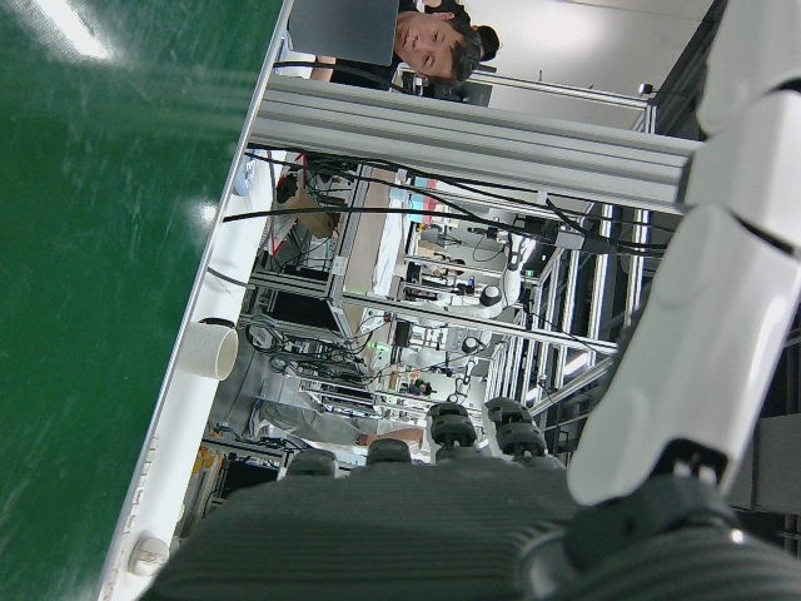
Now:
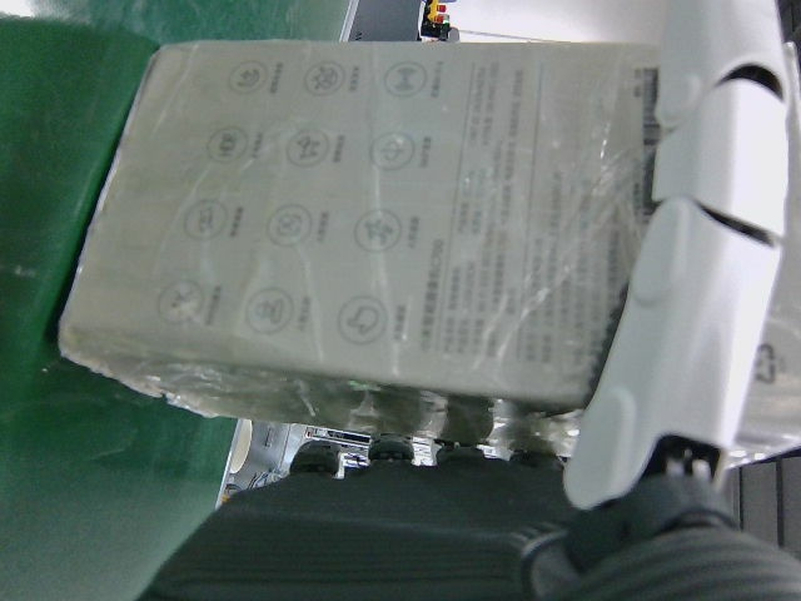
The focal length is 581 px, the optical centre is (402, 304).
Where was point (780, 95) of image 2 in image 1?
out of view
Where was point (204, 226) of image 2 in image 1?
out of view
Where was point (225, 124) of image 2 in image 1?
out of view
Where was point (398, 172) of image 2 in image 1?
out of view
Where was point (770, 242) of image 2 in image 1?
moved
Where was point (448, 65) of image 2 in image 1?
out of view
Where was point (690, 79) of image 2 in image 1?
moved
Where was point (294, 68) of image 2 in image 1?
out of view
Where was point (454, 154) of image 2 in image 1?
out of view
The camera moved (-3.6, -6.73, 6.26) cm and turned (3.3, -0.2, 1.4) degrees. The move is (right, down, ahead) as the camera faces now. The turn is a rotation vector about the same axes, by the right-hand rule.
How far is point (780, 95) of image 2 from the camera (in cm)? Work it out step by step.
Same point in image 1: out of view, so can't triangulate
Depth by eye: about 8.9 cm
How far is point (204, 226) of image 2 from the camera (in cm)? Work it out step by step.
Same point in image 1: out of view, so can't triangulate
Depth by eye: about 12.0 cm
